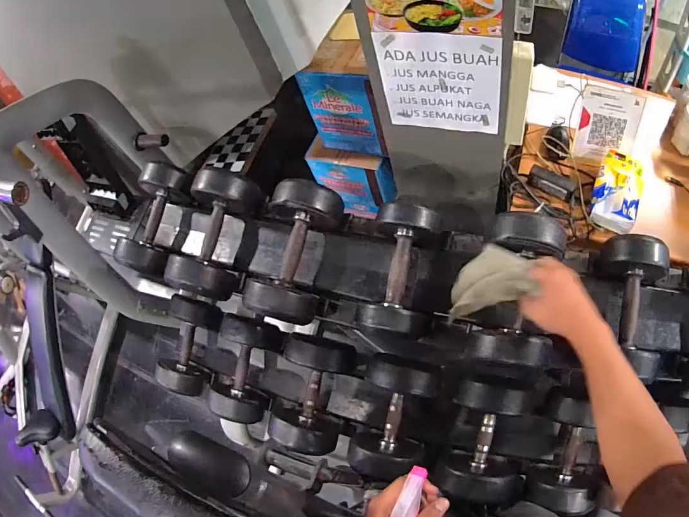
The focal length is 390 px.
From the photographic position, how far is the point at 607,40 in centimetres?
129.7

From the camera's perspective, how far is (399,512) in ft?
1.134

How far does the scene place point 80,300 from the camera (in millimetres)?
2274

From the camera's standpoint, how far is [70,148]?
1.636m

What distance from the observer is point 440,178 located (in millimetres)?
909

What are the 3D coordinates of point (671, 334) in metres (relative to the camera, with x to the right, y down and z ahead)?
(0.601, 0.156, 0.536)

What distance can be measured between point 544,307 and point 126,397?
2.102 metres

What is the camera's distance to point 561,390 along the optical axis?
772mm

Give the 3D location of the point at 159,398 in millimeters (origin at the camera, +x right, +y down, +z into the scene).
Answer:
(-967, 710, 1763)

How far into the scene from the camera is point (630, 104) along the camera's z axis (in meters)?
0.647

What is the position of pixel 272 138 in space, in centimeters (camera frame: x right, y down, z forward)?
(-38.3, -60.7, 194.4)

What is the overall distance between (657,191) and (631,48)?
1.161 meters

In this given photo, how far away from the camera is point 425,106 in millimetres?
678

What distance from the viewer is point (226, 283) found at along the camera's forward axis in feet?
2.719

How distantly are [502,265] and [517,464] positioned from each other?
626mm

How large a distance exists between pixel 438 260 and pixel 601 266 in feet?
1.026
